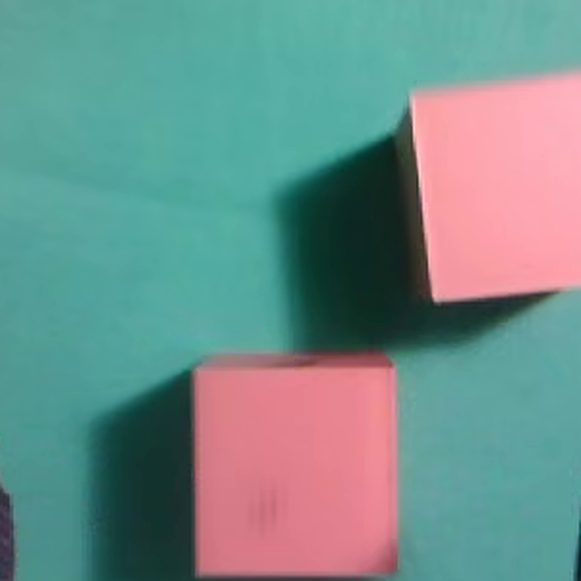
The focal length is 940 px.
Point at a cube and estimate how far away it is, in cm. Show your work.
Pixel: (291, 430)
Endpoints: (195, 465), (396, 465)
Size in pixels = 396 − 195 = 201 px
True size ≈ 2.9 cm
Depth = focal length × true size ÷ size in pixels = 940 × 2.9 ÷ 201 = 13.6 cm
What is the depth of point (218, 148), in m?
0.17
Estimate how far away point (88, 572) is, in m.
0.17
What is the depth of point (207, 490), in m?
0.14
